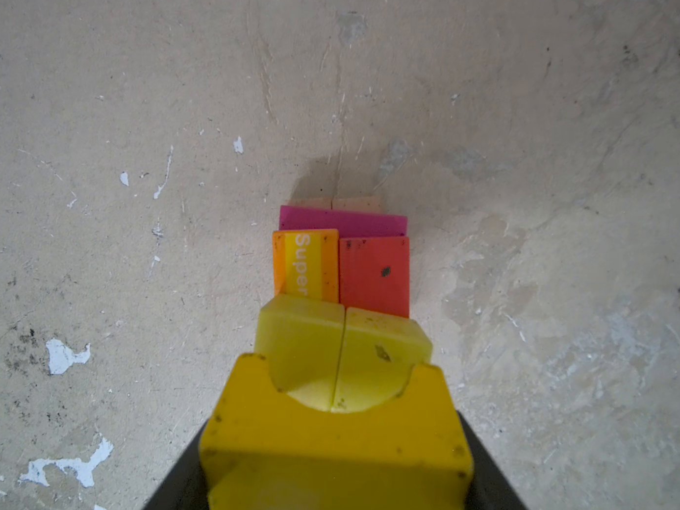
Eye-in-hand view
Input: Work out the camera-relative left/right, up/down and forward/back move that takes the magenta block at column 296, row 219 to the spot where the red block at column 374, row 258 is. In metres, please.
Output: right 0.034 meters, then down 0.016 meters, then back 0.016 meters
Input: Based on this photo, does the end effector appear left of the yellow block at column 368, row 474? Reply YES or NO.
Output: YES
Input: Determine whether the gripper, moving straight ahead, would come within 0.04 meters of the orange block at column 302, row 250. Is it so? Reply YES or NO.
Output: YES
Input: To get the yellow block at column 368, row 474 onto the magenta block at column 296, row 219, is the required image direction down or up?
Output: up
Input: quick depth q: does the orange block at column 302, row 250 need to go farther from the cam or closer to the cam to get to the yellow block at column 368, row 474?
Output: closer
